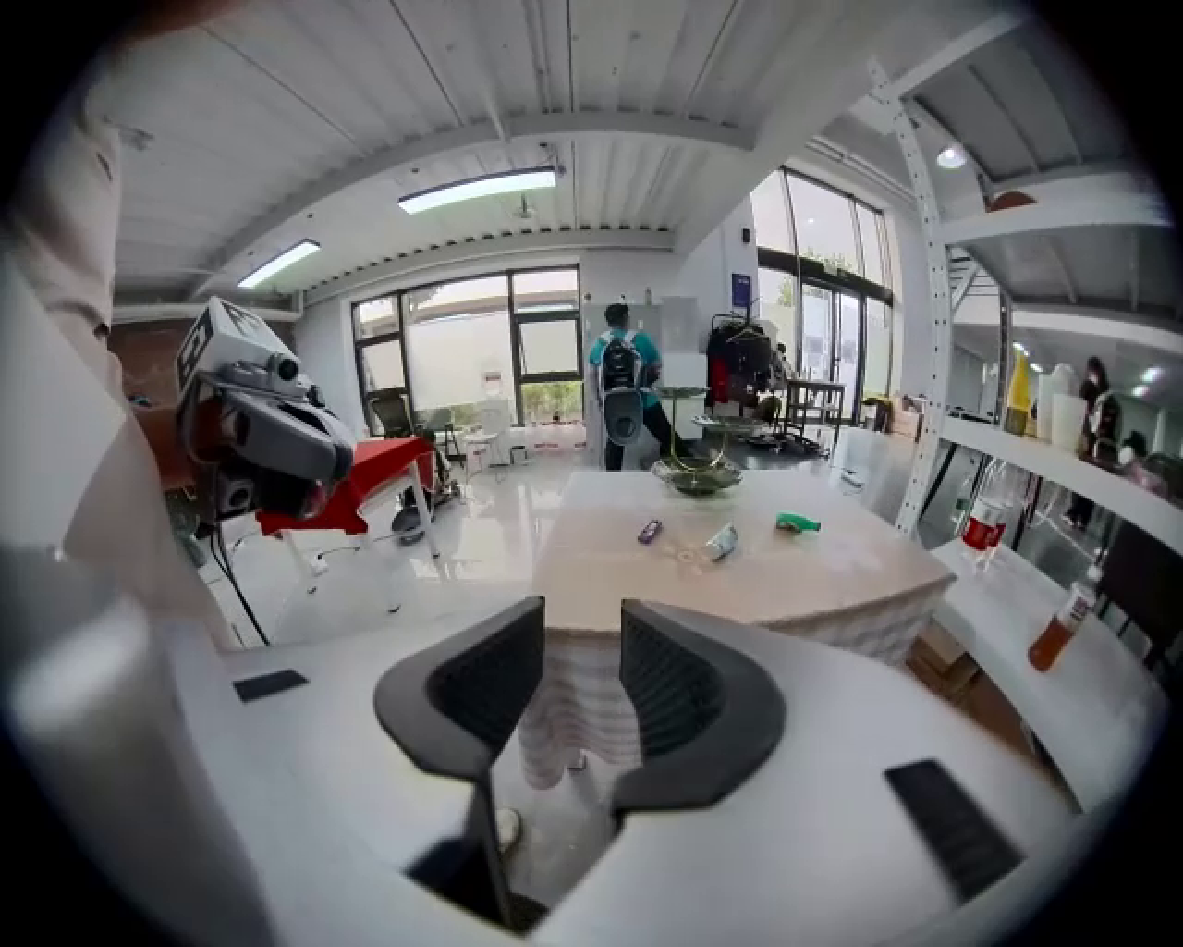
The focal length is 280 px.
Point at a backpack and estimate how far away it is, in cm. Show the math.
Pixel: (621, 363)
Edges: (621, 337), (621, 389)
Size in pixels = 389 - 337 = 52 px
Actual size: about 42.4 cm
Distance = focal length * actual size / size in pixels = 280 * 42.4 / 52 = 228.3 cm
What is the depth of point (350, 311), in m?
3.236
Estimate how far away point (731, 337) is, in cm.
288.9
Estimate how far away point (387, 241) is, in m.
2.358
